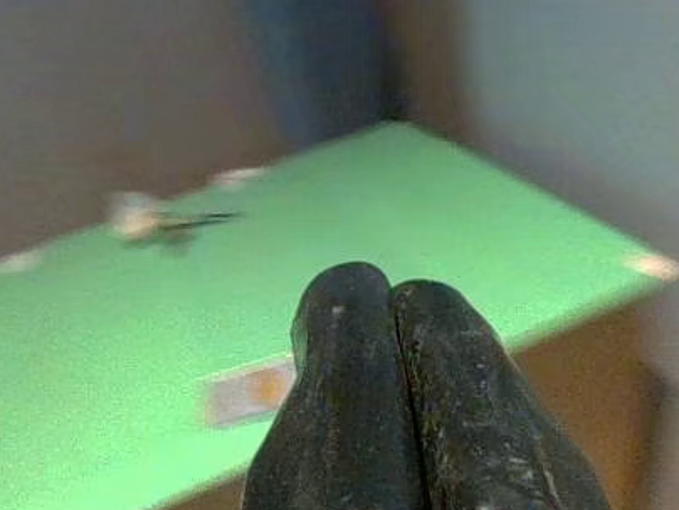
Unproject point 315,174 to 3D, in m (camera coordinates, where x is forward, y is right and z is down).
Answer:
(0.796, -0.029, -0.094)

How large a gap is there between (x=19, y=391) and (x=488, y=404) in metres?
0.56

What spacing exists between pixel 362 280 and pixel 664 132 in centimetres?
48.6

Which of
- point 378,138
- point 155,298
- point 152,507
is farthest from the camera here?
point 378,138

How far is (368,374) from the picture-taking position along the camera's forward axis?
7.0 cm

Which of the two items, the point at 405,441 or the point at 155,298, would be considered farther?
the point at 155,298

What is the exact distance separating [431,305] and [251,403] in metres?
0.40

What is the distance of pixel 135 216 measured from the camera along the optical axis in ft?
2.48

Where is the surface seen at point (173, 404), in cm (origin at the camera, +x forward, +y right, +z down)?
(48.3, -11.9, 10.7)

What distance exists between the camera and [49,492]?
44.2 centimetres

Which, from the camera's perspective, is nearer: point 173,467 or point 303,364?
point 303,364

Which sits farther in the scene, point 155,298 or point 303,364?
point 155,298

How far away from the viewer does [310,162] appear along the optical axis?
0.83 metres

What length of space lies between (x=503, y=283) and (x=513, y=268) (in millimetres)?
21

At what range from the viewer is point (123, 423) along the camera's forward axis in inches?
18.86

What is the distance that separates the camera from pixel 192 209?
2.530 feet

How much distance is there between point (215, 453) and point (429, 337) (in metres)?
0.39

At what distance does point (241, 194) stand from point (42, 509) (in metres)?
0.43

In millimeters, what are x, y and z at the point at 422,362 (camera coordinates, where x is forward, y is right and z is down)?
(74, 9, 12)

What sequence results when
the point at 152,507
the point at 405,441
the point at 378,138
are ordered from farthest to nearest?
the point at 378,138 > the point at 152,507 > the point at 405,441

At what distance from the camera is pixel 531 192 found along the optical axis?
0.63 metres

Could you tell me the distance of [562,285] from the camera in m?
0.51

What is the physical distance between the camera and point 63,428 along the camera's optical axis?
19.28 inches
